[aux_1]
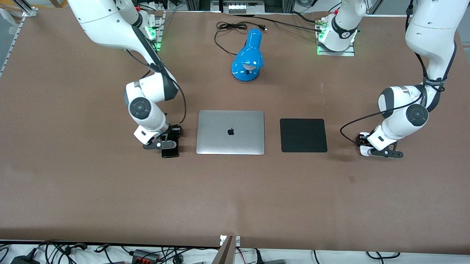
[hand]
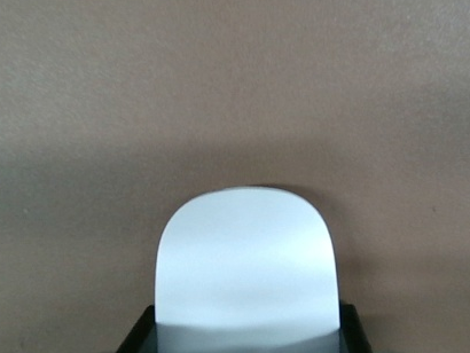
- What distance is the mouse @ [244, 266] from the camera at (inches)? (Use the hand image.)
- 6 inches.
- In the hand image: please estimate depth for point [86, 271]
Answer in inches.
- 6 inches.
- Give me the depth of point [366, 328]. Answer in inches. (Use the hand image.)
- 6 inches.
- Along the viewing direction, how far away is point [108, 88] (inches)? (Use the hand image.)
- 6 inches.
